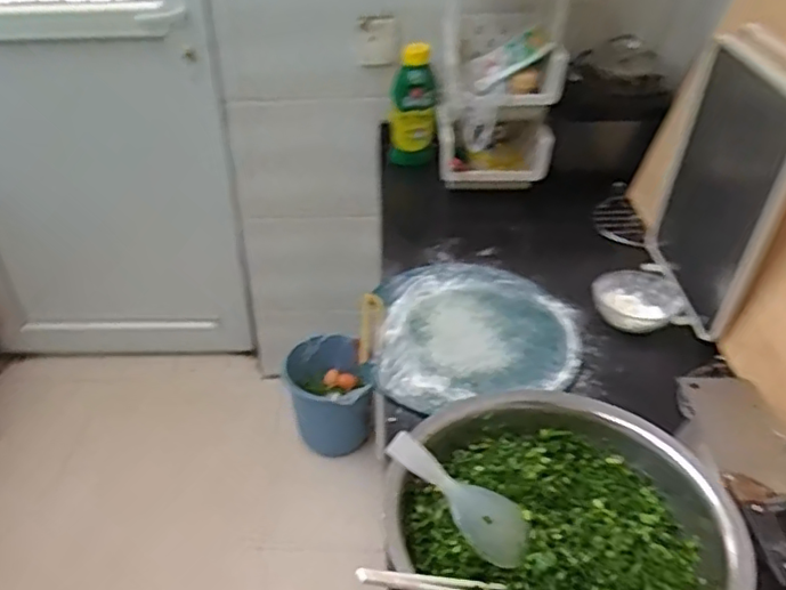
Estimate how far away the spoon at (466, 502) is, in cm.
70.4
